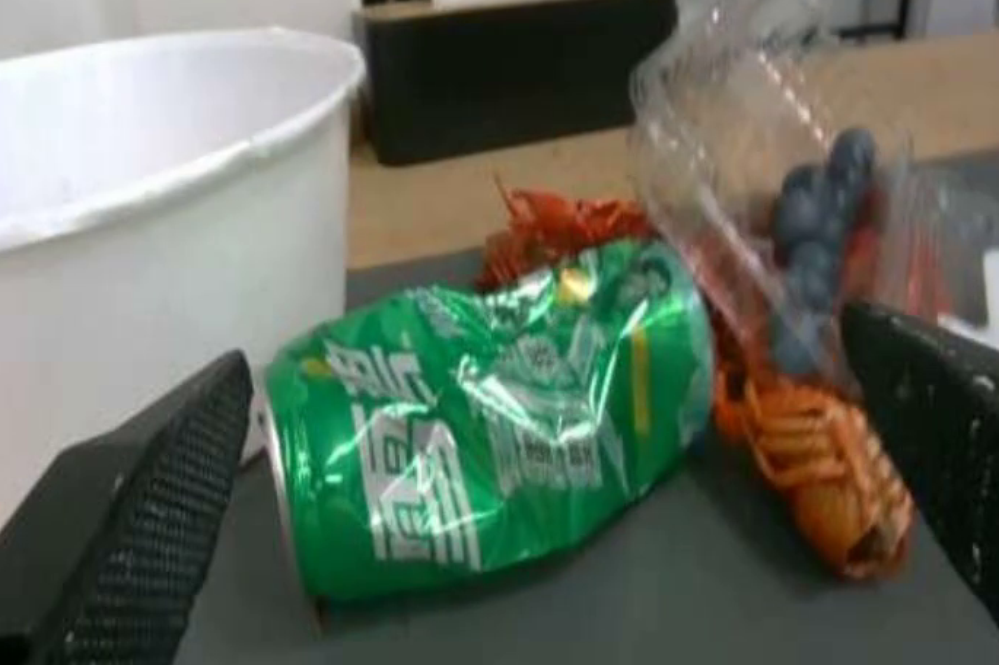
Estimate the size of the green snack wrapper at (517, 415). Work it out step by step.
True size ≈ 13.2 cm
Endpoints: (275, 472), (711, 371)
Apparent size = √((711 - 275)² + (472 - 371)²) = 448 px
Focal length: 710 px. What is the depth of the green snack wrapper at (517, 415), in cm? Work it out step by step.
Depth = focal length × true size / apparent size = 710 × 13.2 / 448 = 20.9 cm
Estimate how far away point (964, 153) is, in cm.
45.9
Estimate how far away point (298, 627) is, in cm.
20.2
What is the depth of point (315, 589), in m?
0.19
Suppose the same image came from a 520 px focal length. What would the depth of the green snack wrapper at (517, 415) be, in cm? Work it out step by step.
Depth = focal length × true size / apparent size = 520 × 13.2 / 448 = 15.3 cm
